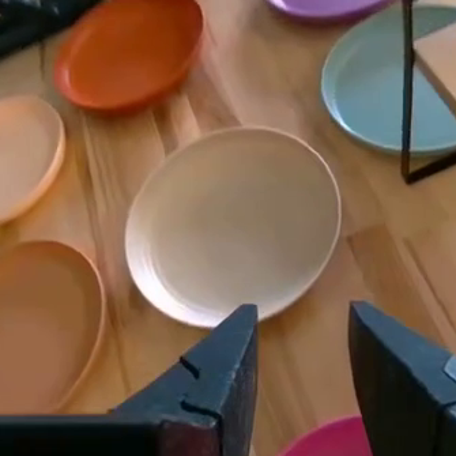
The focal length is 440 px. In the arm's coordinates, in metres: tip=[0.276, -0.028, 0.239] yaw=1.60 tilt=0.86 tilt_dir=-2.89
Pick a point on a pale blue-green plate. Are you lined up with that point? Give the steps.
Pale blue-green plate: pixel (364, 68)
Where the gripper would land if lowered straight down: (361, 421)
Error right in the picture ≈ 0.038 m
Error up in the picture ≈ 0.345 m
Picture right, in the arm's axes = (cos(yaw), sin(yaw)) = (cos(1.60), sin(1.60)) = (-0.029, 1.000)
Picture up, in the arm's axes = (-sin(yaw), cos(yaw)) = (-1.000, -0.029)
Move = error right × picture right + error up × picture up = 0.038 × (-0.029, 1.000) + 0.345 × (-1.000, -0.029) = (-0.346, 0.028) m
New position = tip + move = (0.276, -0.028) + (-0.346, 0.028) = (-0.070, 0.000) m
Length of the move = √((-0.346)² + 0.028²) = 0.347 m
Lined up (within 0.02 m)? 0.347 ≥ 0.02, so no
